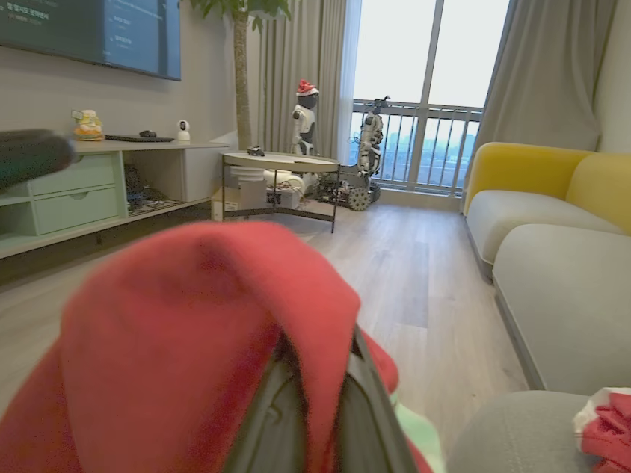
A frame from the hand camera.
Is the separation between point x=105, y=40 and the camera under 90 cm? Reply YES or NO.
NO
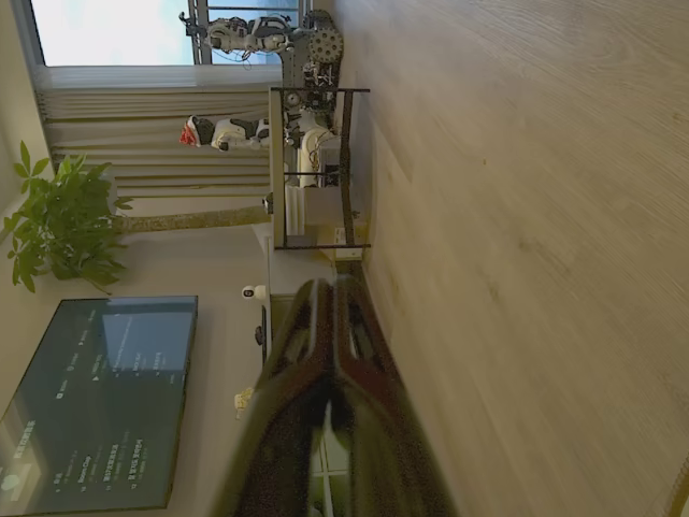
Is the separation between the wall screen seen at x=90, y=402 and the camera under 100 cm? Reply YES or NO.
NO
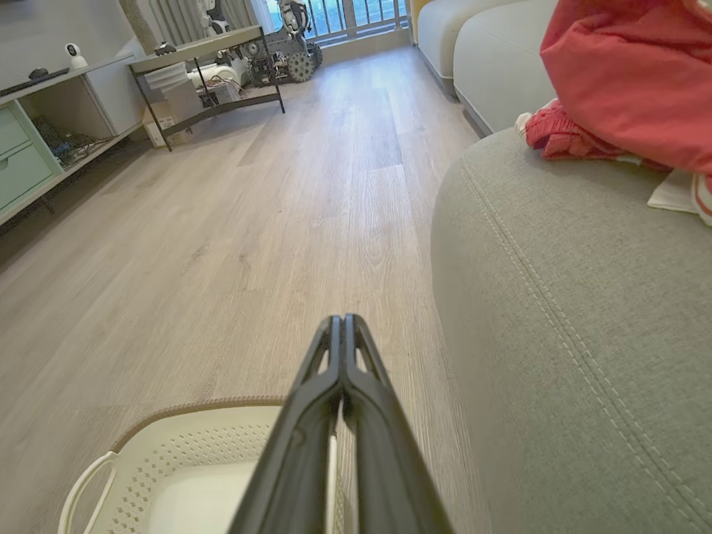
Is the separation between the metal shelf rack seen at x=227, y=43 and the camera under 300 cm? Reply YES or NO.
YES
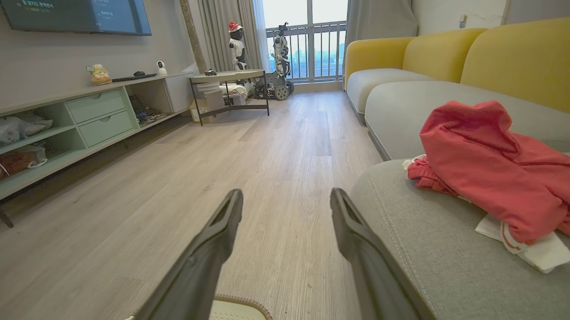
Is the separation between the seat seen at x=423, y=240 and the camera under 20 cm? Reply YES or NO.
NO
